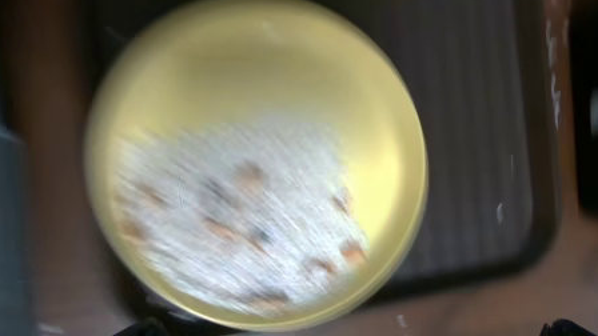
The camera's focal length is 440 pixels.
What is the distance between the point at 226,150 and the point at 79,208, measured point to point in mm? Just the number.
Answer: 84
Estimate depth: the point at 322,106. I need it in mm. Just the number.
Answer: 272
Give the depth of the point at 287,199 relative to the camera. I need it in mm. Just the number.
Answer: 264
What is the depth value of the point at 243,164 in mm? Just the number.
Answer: 260
